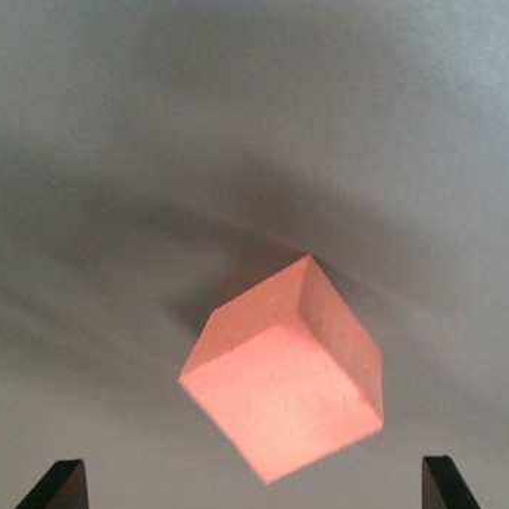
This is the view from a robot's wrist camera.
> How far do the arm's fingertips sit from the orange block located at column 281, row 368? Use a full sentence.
The orange block located at column 281, row 368 lies roughly 50 millimetres from the fingertips.
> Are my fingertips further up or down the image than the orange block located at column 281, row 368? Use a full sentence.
The fingertips are further down in the image.
